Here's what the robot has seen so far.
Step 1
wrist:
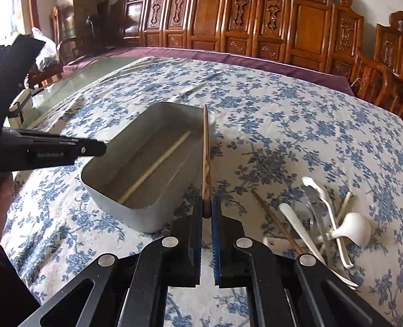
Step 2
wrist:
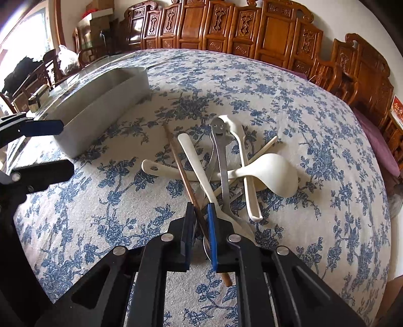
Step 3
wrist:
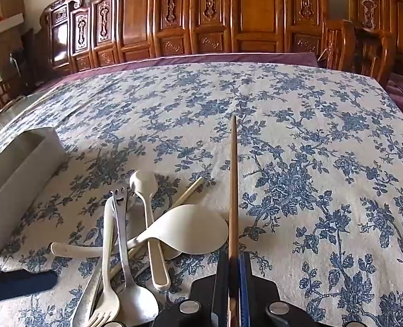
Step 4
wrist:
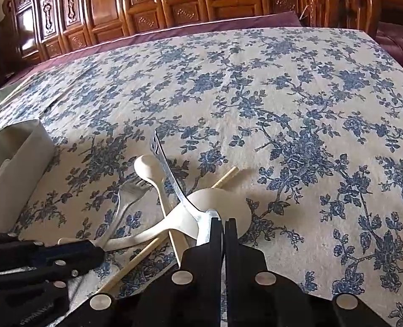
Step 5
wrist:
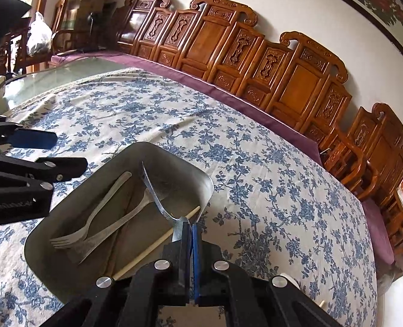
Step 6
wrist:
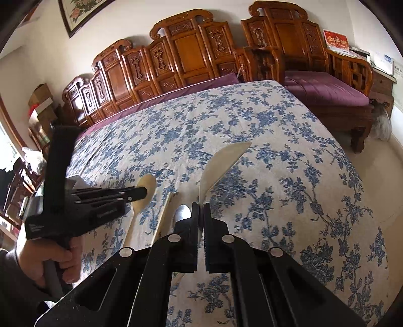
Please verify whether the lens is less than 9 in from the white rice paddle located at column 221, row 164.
Yes.
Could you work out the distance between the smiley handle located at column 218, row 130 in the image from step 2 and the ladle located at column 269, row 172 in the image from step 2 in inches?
Approx. 2.9 in.
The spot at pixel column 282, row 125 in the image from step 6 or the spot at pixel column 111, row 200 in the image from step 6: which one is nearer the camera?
The spot at pixel column 111, row 200 in the image from step 6.
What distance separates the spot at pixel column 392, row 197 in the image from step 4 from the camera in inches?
Approx. 7.3 in.
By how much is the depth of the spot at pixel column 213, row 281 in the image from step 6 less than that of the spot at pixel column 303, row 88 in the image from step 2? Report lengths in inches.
8.2 in.
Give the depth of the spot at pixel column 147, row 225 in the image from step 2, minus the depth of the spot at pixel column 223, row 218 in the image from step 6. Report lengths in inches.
-2.5 in.
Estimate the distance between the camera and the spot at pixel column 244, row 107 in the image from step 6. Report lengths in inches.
Approx. 14.8 in.
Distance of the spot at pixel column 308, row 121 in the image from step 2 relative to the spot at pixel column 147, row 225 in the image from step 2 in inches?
Approx. 12.5 in.
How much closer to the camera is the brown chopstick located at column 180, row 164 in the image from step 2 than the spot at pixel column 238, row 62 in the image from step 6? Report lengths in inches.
26.1 in.
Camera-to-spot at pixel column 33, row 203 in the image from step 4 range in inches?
Approx. 10.9 in.
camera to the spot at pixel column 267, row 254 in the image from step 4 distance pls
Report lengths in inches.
Approx. 7.2 in.
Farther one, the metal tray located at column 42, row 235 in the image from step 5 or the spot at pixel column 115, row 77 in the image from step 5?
The spot at pixel column 115, row 77 in the image from step 5.
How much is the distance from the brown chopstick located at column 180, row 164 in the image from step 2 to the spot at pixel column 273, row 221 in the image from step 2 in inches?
Approx. 4.4 in.
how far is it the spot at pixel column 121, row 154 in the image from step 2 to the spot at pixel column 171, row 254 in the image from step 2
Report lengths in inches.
Approx. 6.0 in.
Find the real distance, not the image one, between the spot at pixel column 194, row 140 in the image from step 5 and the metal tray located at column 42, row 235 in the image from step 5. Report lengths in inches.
Approx. 12.6 in.
